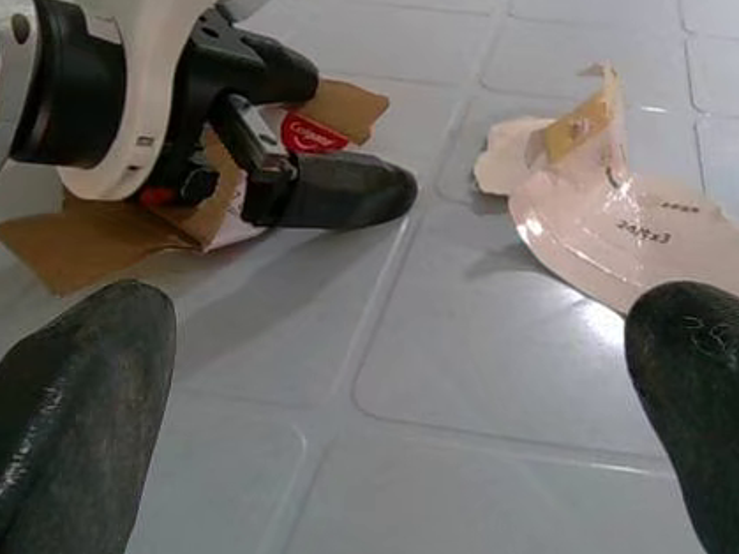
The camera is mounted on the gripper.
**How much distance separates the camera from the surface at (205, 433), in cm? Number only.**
18.6

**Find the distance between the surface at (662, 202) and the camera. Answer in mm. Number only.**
288

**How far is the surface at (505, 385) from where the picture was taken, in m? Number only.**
0.207

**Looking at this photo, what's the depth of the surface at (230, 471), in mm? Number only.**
177

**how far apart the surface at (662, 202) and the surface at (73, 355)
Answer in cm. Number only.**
26.3

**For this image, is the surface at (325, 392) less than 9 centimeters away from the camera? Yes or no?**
no

